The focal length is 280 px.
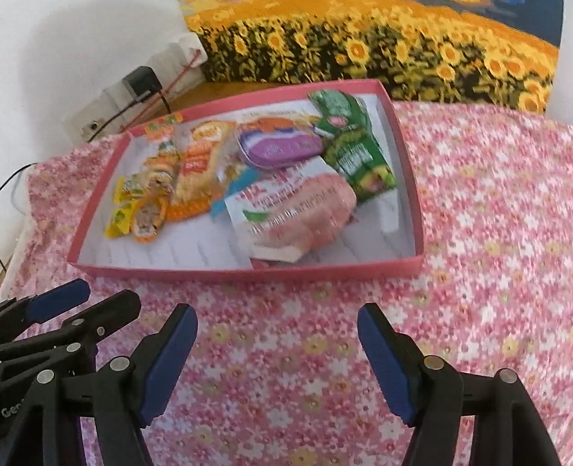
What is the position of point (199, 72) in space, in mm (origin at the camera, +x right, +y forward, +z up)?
(-149, 409, 278)

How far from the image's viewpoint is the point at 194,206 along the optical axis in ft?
0.71

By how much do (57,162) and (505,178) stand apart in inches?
18.80

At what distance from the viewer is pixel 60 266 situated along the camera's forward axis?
9.20 inches

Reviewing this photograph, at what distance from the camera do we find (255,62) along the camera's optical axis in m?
0.34

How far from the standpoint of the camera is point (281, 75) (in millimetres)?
341

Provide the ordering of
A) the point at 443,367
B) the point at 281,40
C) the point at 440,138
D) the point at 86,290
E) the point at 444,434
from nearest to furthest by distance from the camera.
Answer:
the point at 444,434 < the point at 443,367 < the point at 86,290 < the point at 440,138 < the point at 281,40

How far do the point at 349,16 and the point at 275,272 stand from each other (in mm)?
275

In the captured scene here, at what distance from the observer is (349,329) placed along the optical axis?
0.492 ft

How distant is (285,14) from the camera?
0.26m

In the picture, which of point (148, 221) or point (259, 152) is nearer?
point (259, 152)

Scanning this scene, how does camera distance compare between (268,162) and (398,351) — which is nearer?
(398,351)

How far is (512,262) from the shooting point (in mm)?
142

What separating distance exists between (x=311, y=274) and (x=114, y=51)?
428 millimetres

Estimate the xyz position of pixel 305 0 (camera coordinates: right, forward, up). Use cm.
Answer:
(2.3, 23.4, 26.2)

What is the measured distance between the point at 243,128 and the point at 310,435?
7.57 inches

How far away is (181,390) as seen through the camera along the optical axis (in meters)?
0.15

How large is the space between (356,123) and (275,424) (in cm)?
19.9

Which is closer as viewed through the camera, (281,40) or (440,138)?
(440,138)

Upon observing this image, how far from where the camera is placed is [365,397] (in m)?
0.13

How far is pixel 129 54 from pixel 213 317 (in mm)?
409

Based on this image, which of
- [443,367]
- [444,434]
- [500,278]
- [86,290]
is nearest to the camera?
[444,434]

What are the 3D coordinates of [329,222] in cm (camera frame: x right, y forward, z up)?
(2.4, 15.2, 0.6)
